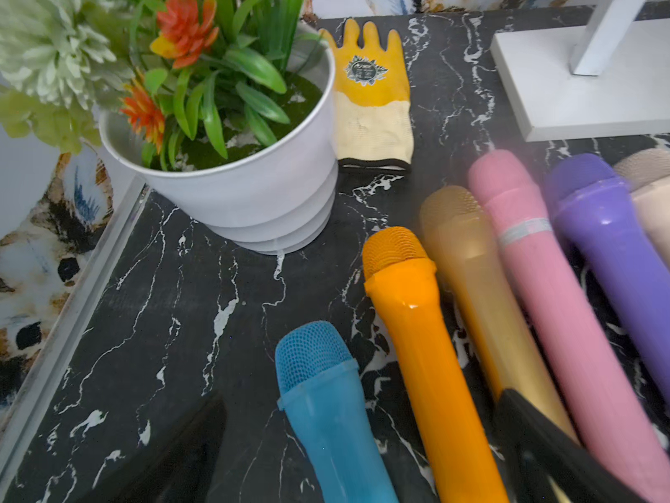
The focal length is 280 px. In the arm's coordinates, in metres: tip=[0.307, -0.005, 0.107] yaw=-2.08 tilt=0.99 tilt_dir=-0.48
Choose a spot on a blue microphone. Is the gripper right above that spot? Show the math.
Blue microphone: at (330, 413)
Where the gripper would land: (369, 411)
Error right in the picture: about -0.020 m
Error up in the picture: about -0.002 m
Picture right, in the arm's axes = (cos(yaw), sin(yaw)) = (cos(-2.08), sin(-2.08)) = (-0.487, -0.873)
Picture up, in the arm's axes = (-sin(yaw), cos(yaw)) = (0.873, -0.487)
Move = error right * picture right + error up * picture up = -0.020 * (-0.487, -0.873) + (-0.002) * (0.873, -0.487) = (0.008, 0.018) m
Target = tip + move = (0.307, -0.005) + (0.008, 0.018) = (0.315, 0.013) m
Length of the move = sqrt(0.008^2 + 0.018^2) = 0.01970 m
Lined up (within 0.02 m)? 0.01970 < 0.02, so yes
